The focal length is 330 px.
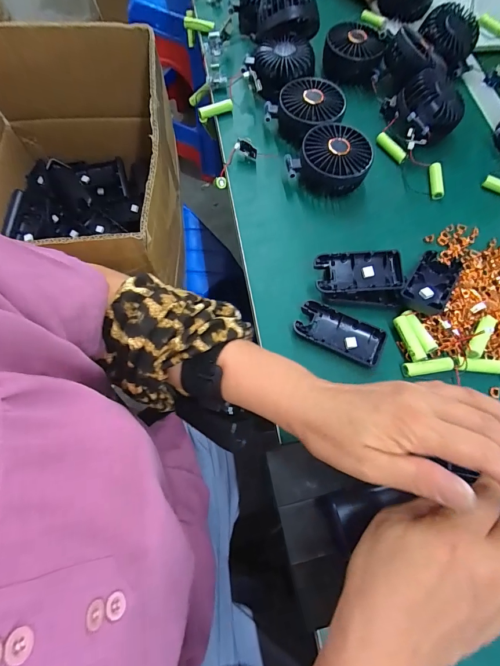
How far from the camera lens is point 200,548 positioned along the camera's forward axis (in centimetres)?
37.4

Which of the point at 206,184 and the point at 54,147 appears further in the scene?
the point at 206,184

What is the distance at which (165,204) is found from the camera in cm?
39.1

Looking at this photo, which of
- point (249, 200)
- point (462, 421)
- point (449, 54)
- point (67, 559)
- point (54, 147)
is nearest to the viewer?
point (67, 559)

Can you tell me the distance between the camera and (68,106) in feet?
1.786

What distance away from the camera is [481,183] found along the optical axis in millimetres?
442

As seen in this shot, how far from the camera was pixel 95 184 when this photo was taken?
0.589 metres

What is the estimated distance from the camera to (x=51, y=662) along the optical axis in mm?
148

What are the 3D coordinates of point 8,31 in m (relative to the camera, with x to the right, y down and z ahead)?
(-0.300, -0.376, 0.415)

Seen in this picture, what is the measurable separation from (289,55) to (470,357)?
45.8 centimetres

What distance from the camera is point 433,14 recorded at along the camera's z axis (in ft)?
1.639

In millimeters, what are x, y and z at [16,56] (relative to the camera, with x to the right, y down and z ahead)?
(-316, -375, 451)

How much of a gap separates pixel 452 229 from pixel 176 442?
17.45 inches

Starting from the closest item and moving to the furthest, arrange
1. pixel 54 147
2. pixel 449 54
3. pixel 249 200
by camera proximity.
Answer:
pixel 249 200 < pixel 449 54 < pixel 54 147

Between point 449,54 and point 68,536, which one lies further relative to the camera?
point 449,54

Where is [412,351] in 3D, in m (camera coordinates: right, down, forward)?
(0.168, 0.019, 0.343)

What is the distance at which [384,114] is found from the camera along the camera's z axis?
48.6cm

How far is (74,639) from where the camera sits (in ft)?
0.522

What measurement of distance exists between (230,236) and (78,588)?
3.621 ft

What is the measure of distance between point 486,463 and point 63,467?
225 millimetres

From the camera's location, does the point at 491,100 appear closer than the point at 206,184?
Yes

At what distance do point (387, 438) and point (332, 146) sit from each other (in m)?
0.350

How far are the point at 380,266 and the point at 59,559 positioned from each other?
366mm
